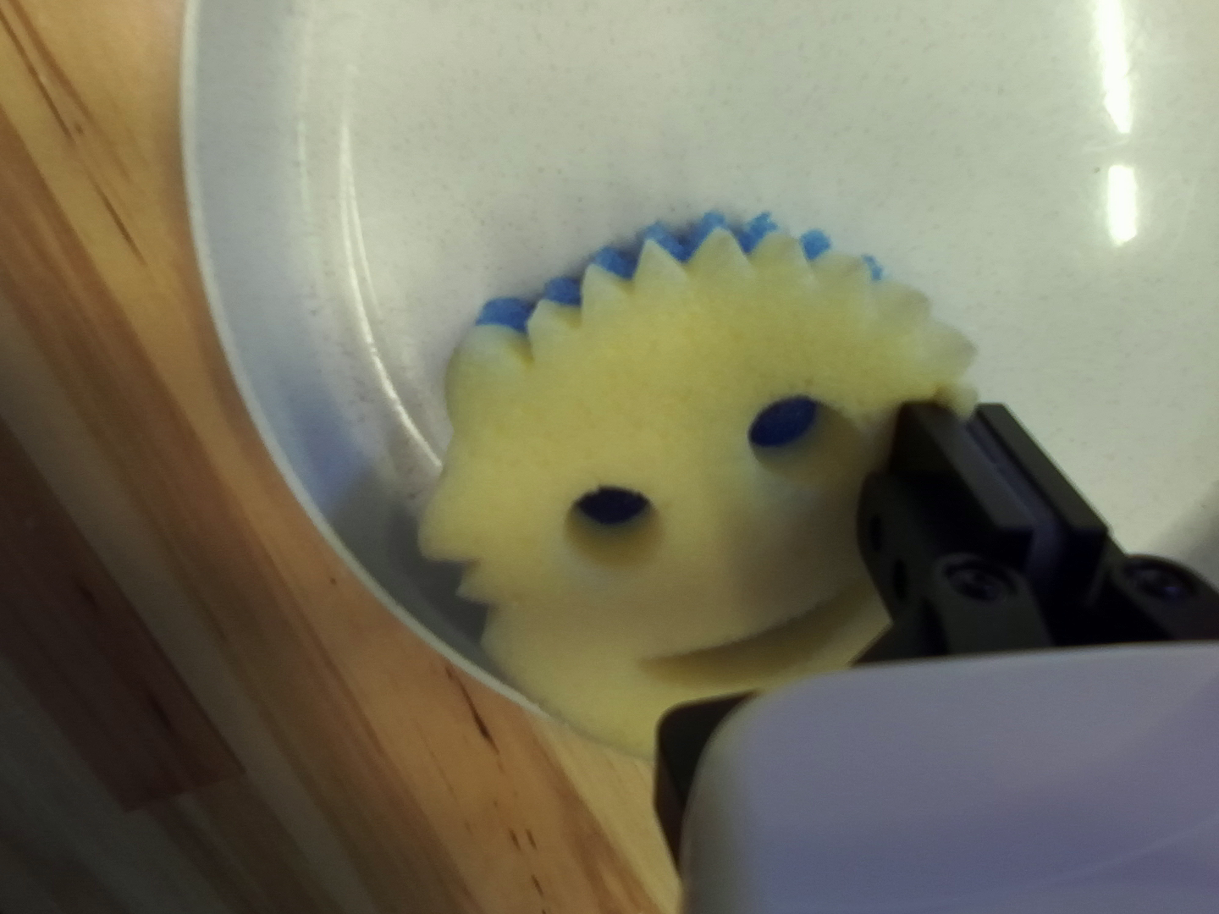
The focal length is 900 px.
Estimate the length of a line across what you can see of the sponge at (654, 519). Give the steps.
Real size ~ 10.2 cm
Edge pixels: (571, 724), (776, 226)
Size in pixels = sqrt((776 - 571)**2 + (724 - 226)**2) = 539 px
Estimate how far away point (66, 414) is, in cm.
19.1
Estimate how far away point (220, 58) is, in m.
0.147
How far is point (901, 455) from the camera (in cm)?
15.1
